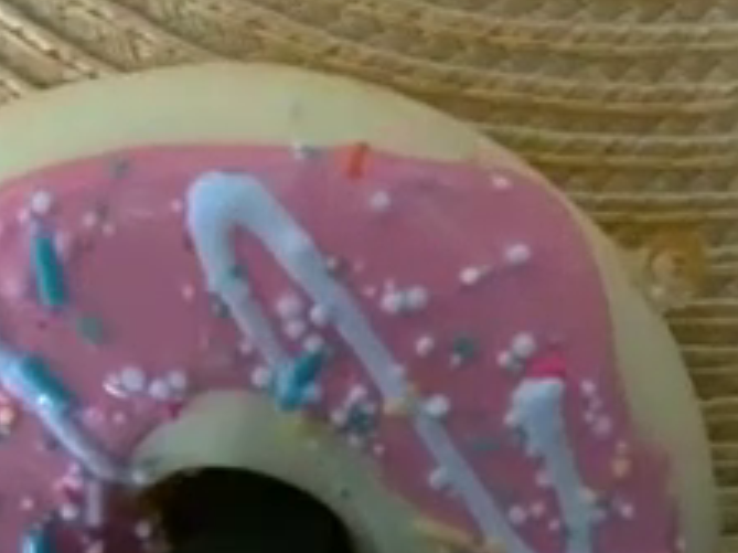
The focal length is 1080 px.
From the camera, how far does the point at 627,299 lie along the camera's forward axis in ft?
0.263

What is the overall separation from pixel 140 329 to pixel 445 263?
0.85 inches

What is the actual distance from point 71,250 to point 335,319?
0.061 ft

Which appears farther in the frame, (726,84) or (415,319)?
(726,84)

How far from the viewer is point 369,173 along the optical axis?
0.075m

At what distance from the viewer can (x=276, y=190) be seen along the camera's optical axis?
0.074m

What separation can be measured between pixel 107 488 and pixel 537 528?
0.105 feet

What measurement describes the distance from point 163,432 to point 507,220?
29mm

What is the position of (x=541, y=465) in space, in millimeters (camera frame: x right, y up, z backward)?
(12, -14, -76)

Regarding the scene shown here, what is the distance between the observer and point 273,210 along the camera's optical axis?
74mm

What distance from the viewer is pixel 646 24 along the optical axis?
0.321ft

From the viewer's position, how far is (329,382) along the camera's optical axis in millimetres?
76

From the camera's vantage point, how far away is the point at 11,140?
0.080m

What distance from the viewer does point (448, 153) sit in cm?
7.9

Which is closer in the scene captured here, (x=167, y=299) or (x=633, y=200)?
(x=167, y=299)

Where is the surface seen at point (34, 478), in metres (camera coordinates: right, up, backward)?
(-0.024, -0.015, -0.081)

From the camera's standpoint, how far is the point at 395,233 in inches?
2.90

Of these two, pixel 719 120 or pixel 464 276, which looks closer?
pixel 464 276

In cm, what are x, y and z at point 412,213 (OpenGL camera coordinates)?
(0.3, 0.4, -7.4)
